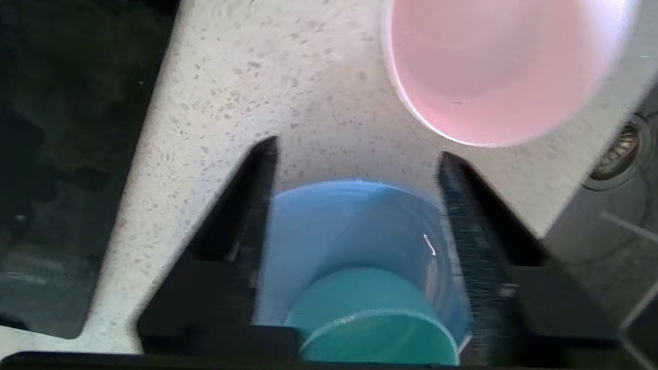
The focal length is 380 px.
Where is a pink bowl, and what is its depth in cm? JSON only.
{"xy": [501, 49], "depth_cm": 23.3}
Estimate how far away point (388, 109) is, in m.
0.238
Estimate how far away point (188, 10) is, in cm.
20.3
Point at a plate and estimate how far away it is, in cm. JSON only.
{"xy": [346, 224], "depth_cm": 25.4}
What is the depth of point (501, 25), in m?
0.228
